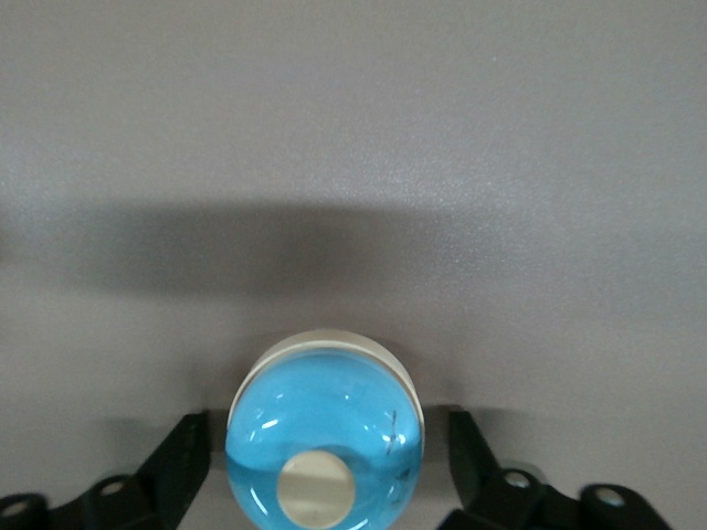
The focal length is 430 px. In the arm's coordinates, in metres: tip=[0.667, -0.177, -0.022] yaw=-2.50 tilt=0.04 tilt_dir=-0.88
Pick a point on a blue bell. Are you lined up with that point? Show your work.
Blue bell: at (327, 426)
Spot straight below the gripper: (327, 422)
Offset right in the picture ≈ 0.003 m
Offset up in the picture ≈ 0.021 m
Picture right, in the arm's axes = (cos(yaw), sin(yaw)) = (cos(-2.50), sin(-2.50)) = (-0.801, -0.598)
Picture up, in the arm's axes = (-sin(yaw), cos(yaw)) = (0.598, -0.801)
Move = offset right × picture right + offset up × picture up = 0.003 × (-0.801, -0.598) + 0.021 × (0.598, -0.801) = (0.010, -0.019) m
Target = tip + move = (0.667, -0.177) + (0.010, -0.019) = (0.677, -0.196) m
Distance to move = √(0.010² + (-0.019)²) = 0.021 m
Lined up (within 0.02 m)? 0.021 ≥ 0.02, so no
